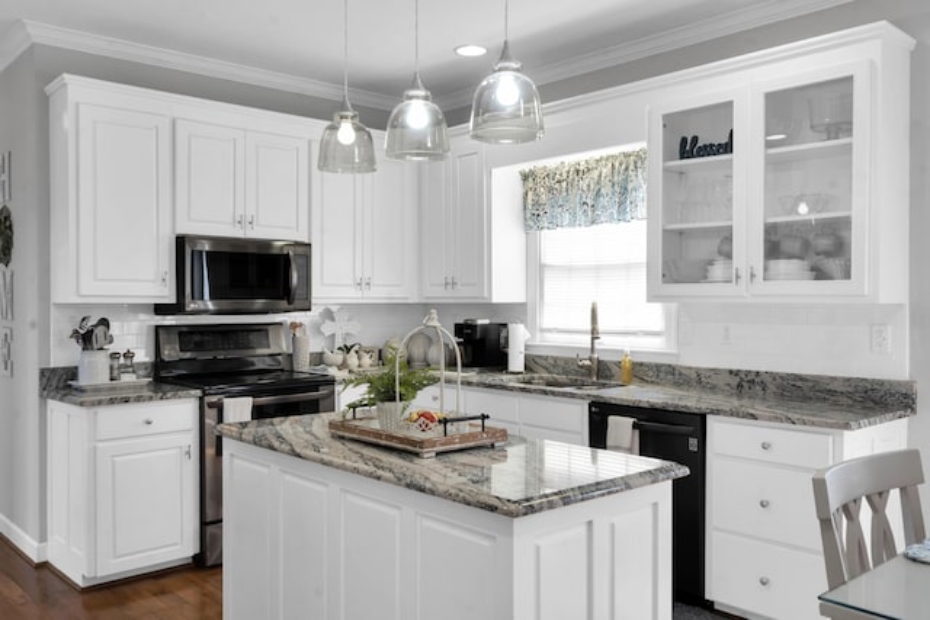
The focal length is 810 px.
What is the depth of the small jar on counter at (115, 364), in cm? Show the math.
Endpoints: (115, 351), (115, 381)
Actual span ≈ 15.6 cm
Apparent span = 381 − 351 = 30 px
Distance from the camera = focal length × actual span / apparent span = 810 × 15.6 / 30 = 421.2 cm
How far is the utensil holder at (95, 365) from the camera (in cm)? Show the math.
Endpoints: (92, 349), (92, 384)
Actual span ≈ 17.8 cm
Apparent span = 384 − 349 = 35 px
Distance from the camera = focal length × actual span / apparent span = 810 × 17.8 / 35 = 411.9 cm
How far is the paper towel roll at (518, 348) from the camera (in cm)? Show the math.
Endpoints: (519, 323), (516, 373)
Actual span ≈ 30.7 cm
Apparent span = √((519 − 516)² + (373 − 323)²) = 50 px
Distance from the camera = focal length × actual span / apparent span = 810 × 30.7 / 50 = 497.3 cm
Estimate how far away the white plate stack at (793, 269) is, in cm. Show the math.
Endpoints: (764, 272), (815, 272)
Actual span ≈ 21.8 cm
Apparent span = 815 − 764 = 51 px
Distance from the camera = focal length × actual span / apparent span = 810 × 21.8 / 51 = 346.2 cm
